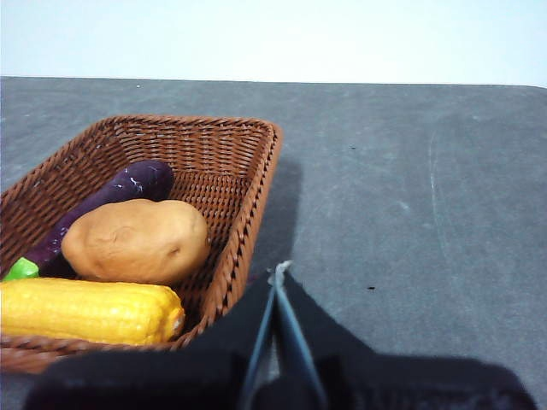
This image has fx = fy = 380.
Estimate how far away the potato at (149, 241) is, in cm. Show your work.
Real size ≈ 9.1 cm
Endpoints: (63, 239), (209, 243)
Apparent size = √((209 − 63)² + (243 − 239)²) = 146 px
Distance from the camera = focal length × real size ÷ apparent size = 380 × 9.1 ÷ 146 = 23.7 cm
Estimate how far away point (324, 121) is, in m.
0.563
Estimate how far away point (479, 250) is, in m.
0.330
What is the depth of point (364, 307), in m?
0.280
